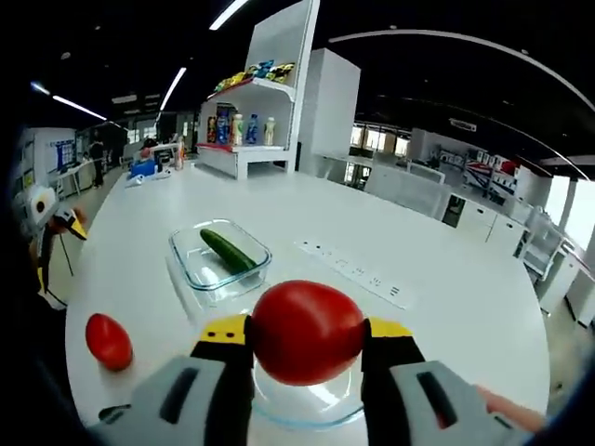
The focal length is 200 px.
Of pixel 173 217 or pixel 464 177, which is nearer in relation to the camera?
pixel 173 217

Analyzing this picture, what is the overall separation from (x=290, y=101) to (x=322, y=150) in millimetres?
1998

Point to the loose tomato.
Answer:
(109, 340)

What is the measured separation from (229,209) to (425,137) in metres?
6.74

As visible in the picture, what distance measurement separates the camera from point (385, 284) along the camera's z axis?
1.151 ft

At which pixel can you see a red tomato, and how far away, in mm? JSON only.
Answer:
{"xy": [307, 346], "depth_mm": 74}

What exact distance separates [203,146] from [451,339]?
5.015ft

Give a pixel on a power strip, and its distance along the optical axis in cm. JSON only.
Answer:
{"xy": [358, 271], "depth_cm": 38.2}

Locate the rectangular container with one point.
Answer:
[186, 270]

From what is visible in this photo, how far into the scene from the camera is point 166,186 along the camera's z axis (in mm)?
762

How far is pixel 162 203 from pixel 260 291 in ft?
1.90

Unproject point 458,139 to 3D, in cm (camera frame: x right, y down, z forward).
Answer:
(470.6, -265.5, 443.7)

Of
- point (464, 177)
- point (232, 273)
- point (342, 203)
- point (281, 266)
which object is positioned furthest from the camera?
point (464, 177)

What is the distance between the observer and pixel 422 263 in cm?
43.0

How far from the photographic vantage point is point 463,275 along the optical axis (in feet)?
1.26

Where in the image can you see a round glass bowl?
(321, 406)

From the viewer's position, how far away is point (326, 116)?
8.774ft

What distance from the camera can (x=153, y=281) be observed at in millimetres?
266

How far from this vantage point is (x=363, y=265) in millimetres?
406

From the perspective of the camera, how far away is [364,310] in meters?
0.29

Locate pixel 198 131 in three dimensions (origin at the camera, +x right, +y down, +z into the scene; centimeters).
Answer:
(-403.4, -334.9, 569.6)

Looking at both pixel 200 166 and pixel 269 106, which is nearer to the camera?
pixel 269 106
